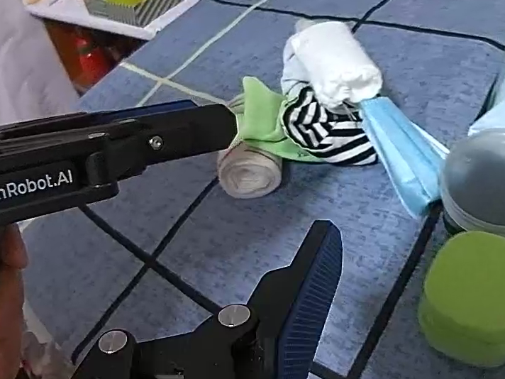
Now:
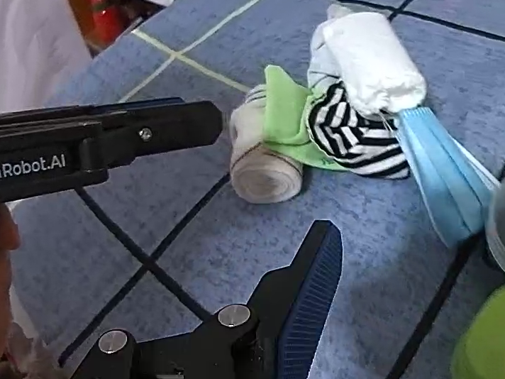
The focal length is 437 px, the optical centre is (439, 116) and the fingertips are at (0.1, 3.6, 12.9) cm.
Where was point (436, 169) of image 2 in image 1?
[399, 150]
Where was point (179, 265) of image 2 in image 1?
[177, 259]
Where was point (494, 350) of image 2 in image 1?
[461, 302]
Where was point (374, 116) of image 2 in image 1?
[339, 108]
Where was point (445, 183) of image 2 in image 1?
[407, 161]
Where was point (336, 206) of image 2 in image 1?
[314, 194]
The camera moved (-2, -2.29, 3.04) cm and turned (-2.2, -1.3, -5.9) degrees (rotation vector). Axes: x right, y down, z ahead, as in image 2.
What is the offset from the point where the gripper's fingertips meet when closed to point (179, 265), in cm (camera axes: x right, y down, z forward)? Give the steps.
Same point in image 1: (177, 259)
Lens distortion: too large to triangulate
Depth by eye ≈ 22.3 cm
Right of the camera ≈ -16.0 cm
Down from the camera ≈ 9.2 cm
Offset = (right, down, depth) − fingertips = (-16.0, 9.2, 22.3) − (0.1, 3.6, 12.9) = (-16.1, 5.6, 9.4) cm
If I closed now, would that point be between the fingertips? no
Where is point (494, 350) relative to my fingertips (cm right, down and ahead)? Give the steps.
Same point in image 1: (461, 302)
Lens distortion: too large to triangulate
Depth by eye ≈ 15.1 cm
Right of the camera ≈ 2.1 cm
Down from the camera ≈ 9.1 cm
Offset = (right, down, depth) − fingertips = (2.1, 9.1, 15.1) − (0.1, 3.6, 12.9) = (2.0, 5.5, 2.2) cm
If I closed now, would that point be between the fingertips? no
